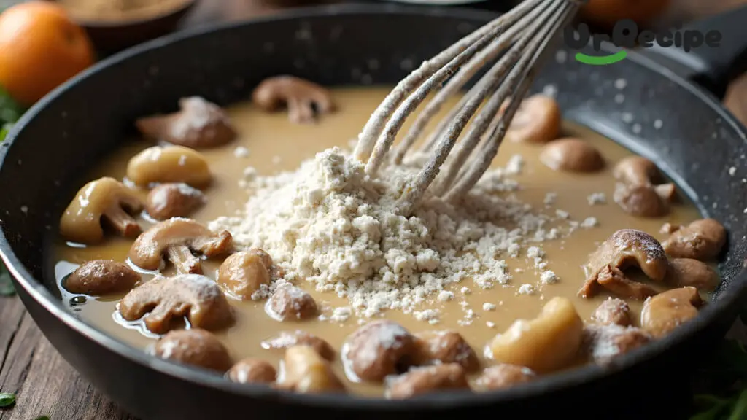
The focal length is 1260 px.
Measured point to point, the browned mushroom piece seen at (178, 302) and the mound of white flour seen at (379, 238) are 7.8 cm apart.
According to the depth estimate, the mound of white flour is 46.6 cm from the camera.
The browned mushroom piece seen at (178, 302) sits 44.1 cm from the camera.
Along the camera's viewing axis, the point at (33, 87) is 57.6 cm out.
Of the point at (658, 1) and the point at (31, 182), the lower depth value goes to the point at (31, 182).
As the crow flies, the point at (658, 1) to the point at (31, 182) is 34.1 cm.
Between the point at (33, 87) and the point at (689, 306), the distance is 31.1 cm.
